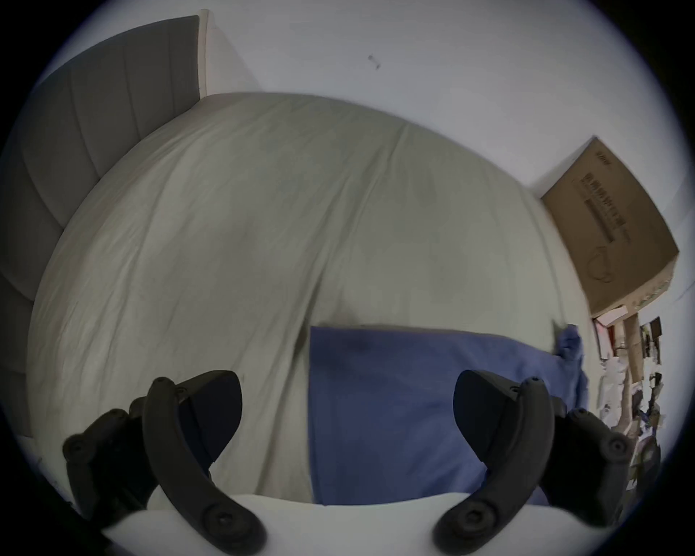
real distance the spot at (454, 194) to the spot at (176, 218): 445 millimetres
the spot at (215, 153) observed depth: 258 millimetres
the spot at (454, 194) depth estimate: 337 millimetres
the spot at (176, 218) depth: 187 millimetres
